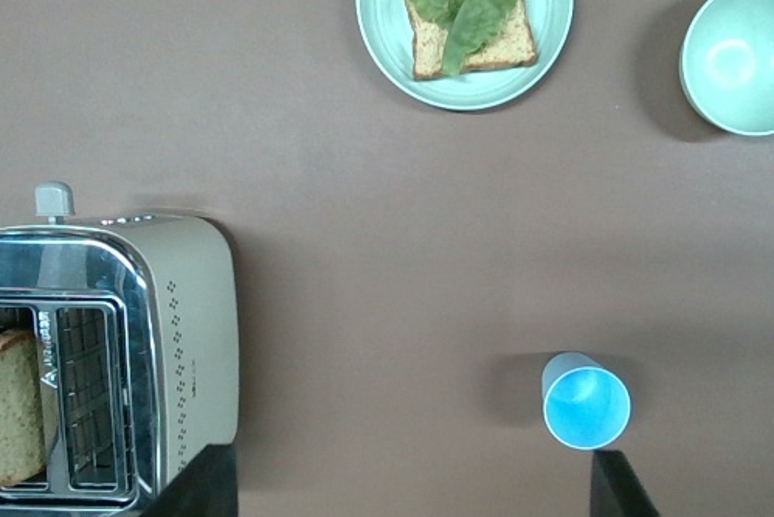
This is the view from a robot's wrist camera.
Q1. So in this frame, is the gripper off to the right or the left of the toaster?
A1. right

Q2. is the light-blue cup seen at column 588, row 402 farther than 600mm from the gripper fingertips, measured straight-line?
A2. no

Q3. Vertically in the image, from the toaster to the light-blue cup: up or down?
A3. down

